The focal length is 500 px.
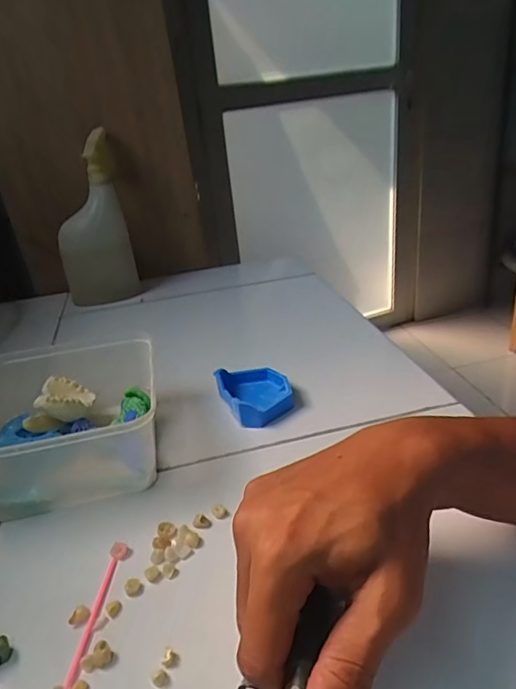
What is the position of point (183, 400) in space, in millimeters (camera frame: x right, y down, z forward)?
(-74, 56, 503)

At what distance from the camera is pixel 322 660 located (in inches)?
8.36

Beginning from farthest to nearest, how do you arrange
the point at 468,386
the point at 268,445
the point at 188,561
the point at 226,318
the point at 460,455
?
the point at 468,386
the point at 226,318
the point at 268,445
the point at 188,561
the point at 460,455

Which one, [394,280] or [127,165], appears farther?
[394,280]

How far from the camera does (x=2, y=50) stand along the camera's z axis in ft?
2.05

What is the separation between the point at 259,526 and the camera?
23.6 centimetres

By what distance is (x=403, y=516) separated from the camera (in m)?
0.23

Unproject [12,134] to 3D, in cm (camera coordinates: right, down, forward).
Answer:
(-32.8, -28.1, 67.4)

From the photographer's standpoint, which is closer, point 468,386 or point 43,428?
point 43,428

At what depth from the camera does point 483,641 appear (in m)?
0.27

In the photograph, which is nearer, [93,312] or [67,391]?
[67,391]

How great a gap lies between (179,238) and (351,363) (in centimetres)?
35.3

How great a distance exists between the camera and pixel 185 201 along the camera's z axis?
79.2 centimetres

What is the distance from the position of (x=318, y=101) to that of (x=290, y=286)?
1.11 metres

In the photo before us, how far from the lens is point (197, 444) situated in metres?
0.45

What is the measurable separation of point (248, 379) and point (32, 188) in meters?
0.44

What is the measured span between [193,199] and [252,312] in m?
0.20

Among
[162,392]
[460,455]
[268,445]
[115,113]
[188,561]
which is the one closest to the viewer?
[460,455]

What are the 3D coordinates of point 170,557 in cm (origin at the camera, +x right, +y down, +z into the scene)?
(-5.8, 14.2, 33.6)

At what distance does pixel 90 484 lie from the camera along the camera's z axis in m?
0.40

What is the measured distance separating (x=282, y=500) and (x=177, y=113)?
0.61 metres

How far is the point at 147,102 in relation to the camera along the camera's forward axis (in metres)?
0.69

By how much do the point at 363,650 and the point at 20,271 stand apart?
740mm
